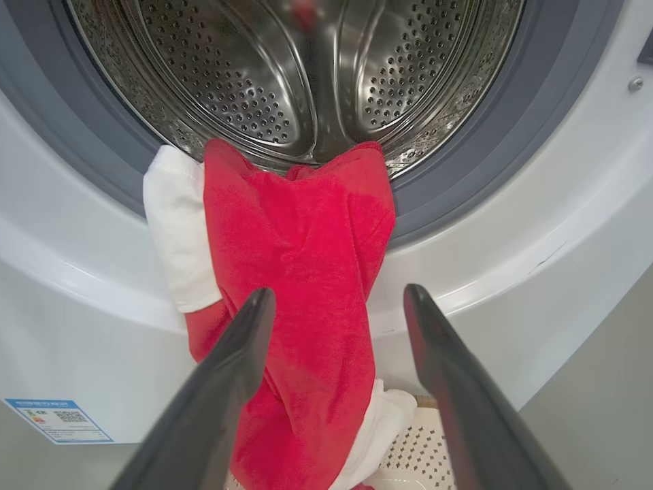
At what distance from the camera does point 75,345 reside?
0.288m

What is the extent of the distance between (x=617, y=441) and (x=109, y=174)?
0.706 meters

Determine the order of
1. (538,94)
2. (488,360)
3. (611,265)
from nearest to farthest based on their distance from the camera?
(538,94) < (611,265) < (488,360)

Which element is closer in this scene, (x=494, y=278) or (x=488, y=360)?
(x=494, y=278)

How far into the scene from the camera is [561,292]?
282 millimetres

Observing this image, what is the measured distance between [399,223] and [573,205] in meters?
0.127

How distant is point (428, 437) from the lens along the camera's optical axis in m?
0.355

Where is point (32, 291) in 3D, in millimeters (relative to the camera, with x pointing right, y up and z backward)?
(-217, -34, -248)

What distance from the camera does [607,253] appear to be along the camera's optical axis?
0.253 m

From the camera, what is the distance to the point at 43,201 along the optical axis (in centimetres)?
22.2

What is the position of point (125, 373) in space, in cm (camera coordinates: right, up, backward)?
(-19.3, -12.4, -31.8)

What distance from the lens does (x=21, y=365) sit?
30.7cm

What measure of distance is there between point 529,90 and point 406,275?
0.515 ft

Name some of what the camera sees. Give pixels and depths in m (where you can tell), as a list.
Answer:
- open drum (254, 69)
- blue label (58, 420): 0.382 m
- grey gasket (499, 137): 0.209 m

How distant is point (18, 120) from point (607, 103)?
35.2cm

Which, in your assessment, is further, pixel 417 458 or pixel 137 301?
pixel 417 458

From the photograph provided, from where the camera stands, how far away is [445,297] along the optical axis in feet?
0.924

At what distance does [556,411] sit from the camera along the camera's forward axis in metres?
0.467
